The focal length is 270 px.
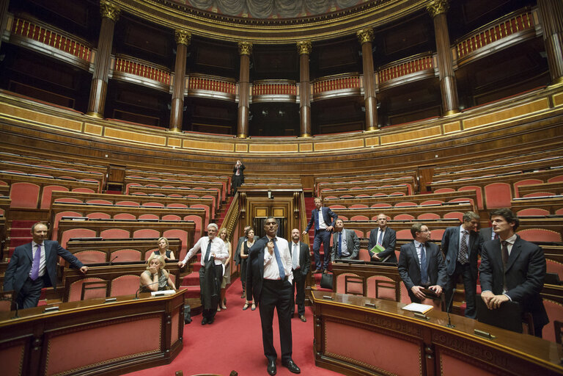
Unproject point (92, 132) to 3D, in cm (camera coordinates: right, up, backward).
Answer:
(-483, 142, -693)

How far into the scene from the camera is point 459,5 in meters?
8.32

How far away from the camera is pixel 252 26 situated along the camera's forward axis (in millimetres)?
9531

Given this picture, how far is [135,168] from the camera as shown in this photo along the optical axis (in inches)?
275

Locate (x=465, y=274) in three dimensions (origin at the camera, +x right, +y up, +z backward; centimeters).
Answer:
(154, -72, -227)

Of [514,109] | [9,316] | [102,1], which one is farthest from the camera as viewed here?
[102,1]

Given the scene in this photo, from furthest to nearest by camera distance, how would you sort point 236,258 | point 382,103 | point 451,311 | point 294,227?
1. point 382,103
2. point 294,227
3. point 236,258
4. point 451,311

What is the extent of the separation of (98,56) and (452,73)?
9796 millimetres

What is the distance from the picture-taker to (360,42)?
9.02m

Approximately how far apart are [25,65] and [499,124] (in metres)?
12.6

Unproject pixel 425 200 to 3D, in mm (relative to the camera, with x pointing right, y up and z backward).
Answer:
(2450, -206, -4609)

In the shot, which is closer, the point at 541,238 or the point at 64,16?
the point at 541,238

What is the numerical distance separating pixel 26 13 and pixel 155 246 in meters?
8.94

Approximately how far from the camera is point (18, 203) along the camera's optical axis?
3.98 meters

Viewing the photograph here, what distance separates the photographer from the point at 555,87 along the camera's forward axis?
5445 millimetres

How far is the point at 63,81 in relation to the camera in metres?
8.52

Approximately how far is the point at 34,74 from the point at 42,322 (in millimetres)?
9505

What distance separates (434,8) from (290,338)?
9.52 m

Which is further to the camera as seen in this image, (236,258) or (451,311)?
(236,258)

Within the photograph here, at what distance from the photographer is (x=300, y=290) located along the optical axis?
10.4 feet

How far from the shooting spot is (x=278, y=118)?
36.0 ft

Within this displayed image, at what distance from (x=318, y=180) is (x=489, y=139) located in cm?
393
